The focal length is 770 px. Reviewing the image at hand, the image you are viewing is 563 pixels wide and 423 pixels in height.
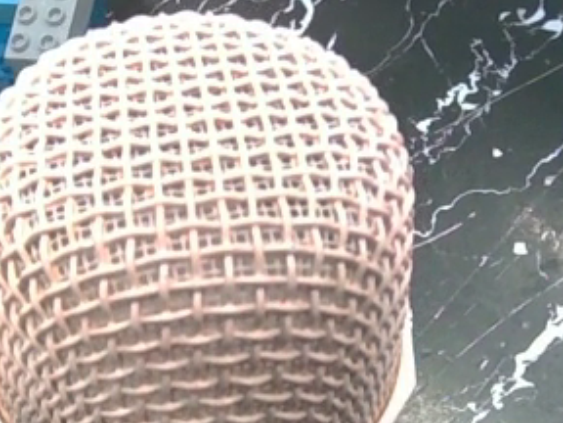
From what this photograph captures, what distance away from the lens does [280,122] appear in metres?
0.072

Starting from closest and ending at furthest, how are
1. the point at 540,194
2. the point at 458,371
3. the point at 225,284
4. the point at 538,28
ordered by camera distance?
the point at 225,284, the point at 458,371, the point at 540,194, the point at 538,28

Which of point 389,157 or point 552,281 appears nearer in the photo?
point 389,157

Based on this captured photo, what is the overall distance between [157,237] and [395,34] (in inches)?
14.47

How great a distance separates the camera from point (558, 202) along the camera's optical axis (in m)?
0.370

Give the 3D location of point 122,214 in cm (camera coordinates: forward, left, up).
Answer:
(6.5, 1.4, 0.0)

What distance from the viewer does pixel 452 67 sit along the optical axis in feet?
1.320

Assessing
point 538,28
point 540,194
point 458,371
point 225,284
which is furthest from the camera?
point 538,28

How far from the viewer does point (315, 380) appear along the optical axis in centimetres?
7.1

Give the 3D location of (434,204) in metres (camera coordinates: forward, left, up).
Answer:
(0.375, -0.072, 0.002)

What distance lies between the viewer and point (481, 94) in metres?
0.395

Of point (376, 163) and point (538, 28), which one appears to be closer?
point (376, 163)

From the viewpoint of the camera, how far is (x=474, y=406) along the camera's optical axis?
13.26 inches

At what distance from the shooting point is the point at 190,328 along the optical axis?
0.064m

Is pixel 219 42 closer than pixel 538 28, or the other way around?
pixel 219 42

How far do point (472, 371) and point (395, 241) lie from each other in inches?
11.29

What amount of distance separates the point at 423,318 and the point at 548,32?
0.158 meters

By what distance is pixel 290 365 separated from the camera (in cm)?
6.8

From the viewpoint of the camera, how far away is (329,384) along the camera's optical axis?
71 millimetres

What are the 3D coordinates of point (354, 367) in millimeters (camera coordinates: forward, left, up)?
(73, -7, -15)

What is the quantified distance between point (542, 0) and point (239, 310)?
38.8cm

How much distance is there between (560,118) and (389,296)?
1.107 ft
